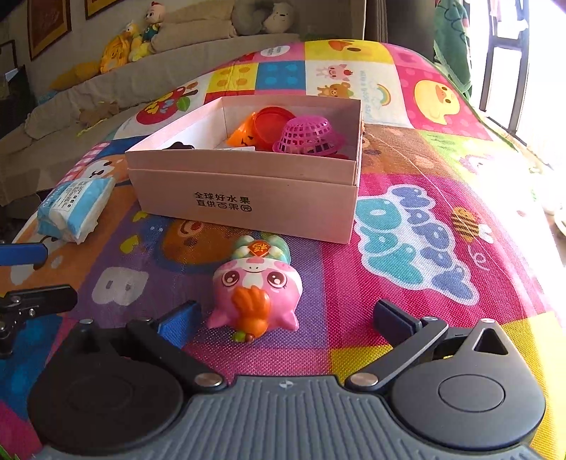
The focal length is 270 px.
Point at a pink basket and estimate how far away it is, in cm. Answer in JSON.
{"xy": [307, 136], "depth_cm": 26.6}
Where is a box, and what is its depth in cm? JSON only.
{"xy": [247, 197], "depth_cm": 19.1}
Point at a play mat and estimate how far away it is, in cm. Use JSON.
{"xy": [406, 230], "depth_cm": 20.8}
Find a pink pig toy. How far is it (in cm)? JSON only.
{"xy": [256, 289], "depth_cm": 11.6}
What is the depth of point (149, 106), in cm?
47.8
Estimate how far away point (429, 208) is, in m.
0.231
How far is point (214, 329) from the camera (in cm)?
14.9
